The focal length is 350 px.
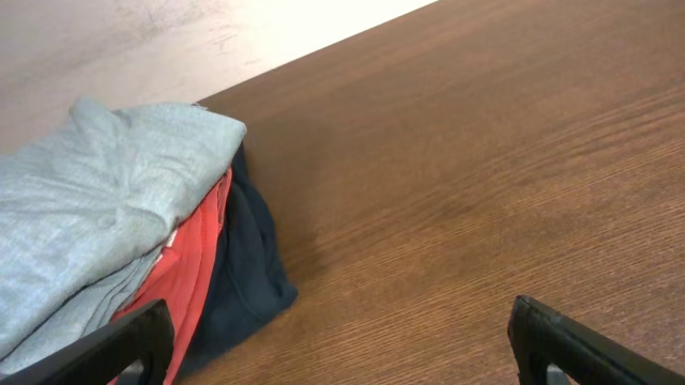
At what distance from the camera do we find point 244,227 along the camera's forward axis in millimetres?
270

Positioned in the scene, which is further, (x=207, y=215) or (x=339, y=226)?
(x=339, y=226)

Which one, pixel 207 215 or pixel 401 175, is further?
pixel 401 175

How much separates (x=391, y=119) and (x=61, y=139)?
0.303 metres

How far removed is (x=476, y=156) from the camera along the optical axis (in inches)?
12.23

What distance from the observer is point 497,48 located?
42.2cm

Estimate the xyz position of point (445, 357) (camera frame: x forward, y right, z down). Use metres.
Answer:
(0.207, 0.061, 0.099)

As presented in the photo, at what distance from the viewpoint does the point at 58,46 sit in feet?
1.638

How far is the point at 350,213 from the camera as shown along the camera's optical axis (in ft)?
1.015

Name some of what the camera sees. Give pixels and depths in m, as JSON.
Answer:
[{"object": "t-shirt", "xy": [97, 203], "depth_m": 0.220}]

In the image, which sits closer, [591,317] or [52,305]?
[52,305]

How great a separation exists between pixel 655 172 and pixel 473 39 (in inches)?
11.23

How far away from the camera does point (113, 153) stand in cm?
25.5

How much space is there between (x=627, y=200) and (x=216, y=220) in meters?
0.290

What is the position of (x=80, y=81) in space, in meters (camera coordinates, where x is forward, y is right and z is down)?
(0.534, -0.409, -0.173)

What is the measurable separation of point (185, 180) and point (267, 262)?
0.260 ft

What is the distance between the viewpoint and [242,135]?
0.281m

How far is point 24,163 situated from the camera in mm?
249
